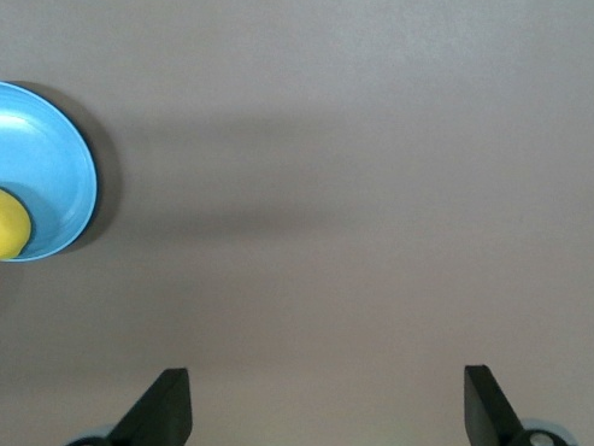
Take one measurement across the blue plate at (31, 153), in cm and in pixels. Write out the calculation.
True size: about 18.0 cm
Opposite edges: (34, 94), (34, 259)
Size in the image = 259 - 94 = 165 px
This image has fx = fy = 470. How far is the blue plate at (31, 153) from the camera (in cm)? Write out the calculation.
Distance = focal length * true size / size in the image = 470 * 18.0 / 165 = 51.3 cm
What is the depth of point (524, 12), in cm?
50.2
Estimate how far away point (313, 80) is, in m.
0.51
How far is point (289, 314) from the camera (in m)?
0.58
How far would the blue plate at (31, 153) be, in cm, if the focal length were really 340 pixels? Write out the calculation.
Distance = focal length * true size / size in the image = 340 * 18.0 / 165 = 37.1 cm
